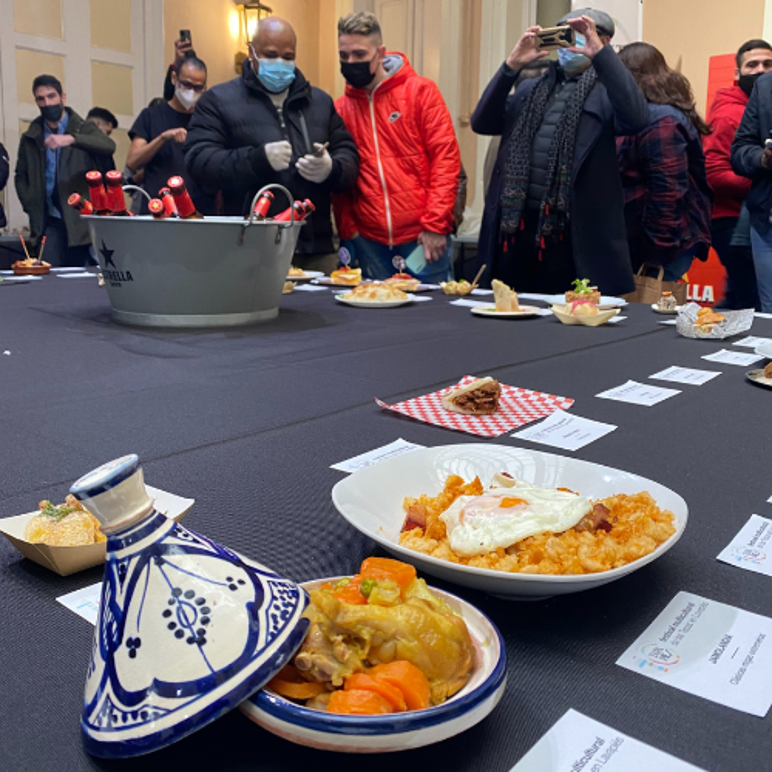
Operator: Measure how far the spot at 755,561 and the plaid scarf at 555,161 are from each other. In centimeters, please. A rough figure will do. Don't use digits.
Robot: Two hundred twenty-seven centimetres
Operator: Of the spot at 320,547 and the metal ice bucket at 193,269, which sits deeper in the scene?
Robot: The metal ice bucket at 193,269
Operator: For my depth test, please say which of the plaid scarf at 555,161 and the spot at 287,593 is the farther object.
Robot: The plaid scarf at 555,161
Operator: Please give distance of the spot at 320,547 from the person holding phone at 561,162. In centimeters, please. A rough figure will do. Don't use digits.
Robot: Two hundred thirty-one centimetres
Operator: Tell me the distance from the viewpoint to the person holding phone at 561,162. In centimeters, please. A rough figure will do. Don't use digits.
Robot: Three hundred fifty-four centimetres
